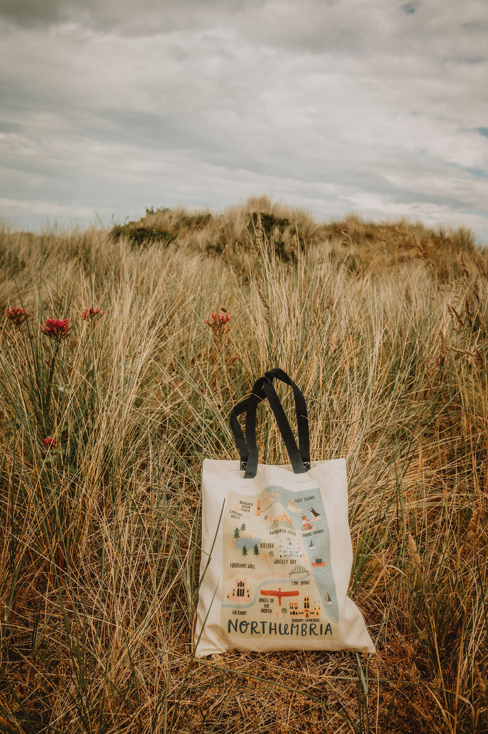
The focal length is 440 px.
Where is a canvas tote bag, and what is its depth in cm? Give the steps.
Location: (275, 544)
Endpoints: (267, 373), (282, 648)
Apparent size = sqrt((282 - 267)^2 + (648 - 373)^2) = 275 px
Real size: about 57.8 cm
Depth = focal length * real size / apparent size = 440 * 57.8 / 275 = 92.5 cm
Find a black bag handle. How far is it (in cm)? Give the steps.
Location: (282, 421)
Endpoints: (267, 373), (294, 473)
Apparent size = sqrt((294 - 267)^2 + (473 - 373)^2) = 104 px
Real size: about 24.3 cm
Depth = focal length * real size / apparent size = 440 * 24.3 / 104 = 102.8 cm
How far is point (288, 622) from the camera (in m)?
0.900
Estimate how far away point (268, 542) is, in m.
0.929
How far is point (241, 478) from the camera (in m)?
0.998
